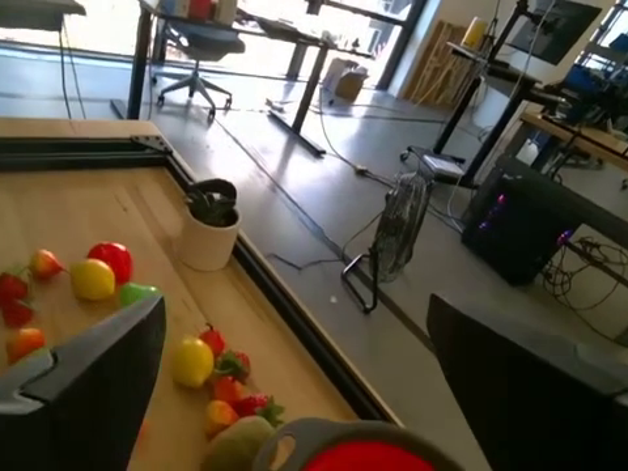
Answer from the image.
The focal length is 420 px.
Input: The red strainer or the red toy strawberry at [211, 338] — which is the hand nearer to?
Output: red strainer
